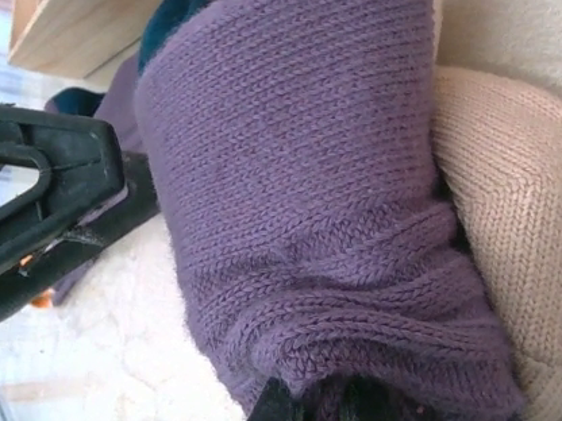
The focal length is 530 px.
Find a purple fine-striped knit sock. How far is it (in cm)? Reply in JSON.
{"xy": [284, 108], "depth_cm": 8.4}
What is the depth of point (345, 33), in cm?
8.3
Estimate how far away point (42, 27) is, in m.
0.286
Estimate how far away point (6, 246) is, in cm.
10.6
